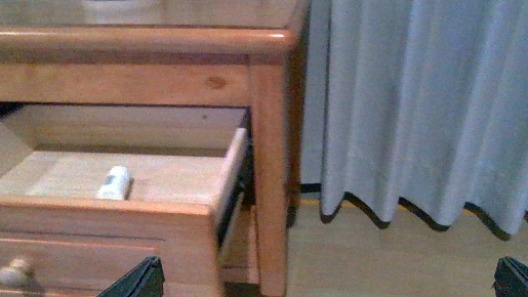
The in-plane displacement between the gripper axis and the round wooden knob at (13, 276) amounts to 26 cm left and 19 cm down.
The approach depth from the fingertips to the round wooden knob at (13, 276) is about 20 cm.
